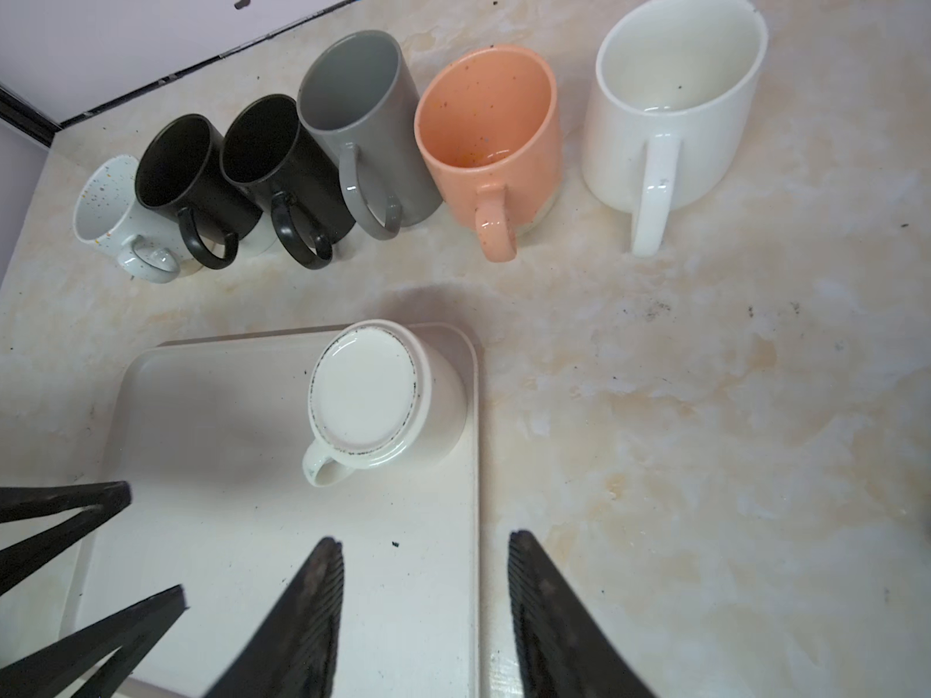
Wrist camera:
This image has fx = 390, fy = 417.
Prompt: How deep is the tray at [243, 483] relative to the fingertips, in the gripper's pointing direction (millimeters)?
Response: about 184 mm

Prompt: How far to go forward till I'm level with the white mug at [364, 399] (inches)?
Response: about 4.8 in

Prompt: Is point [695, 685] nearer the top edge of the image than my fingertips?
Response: no

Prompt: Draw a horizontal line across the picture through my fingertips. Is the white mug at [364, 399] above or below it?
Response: above

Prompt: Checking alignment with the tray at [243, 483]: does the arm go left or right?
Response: left

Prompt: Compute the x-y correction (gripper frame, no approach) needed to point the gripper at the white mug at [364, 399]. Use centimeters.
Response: 3.1 cm left / 4.5 cm down

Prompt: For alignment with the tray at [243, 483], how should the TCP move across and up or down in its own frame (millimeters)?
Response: 150 mm left / 171 mm down

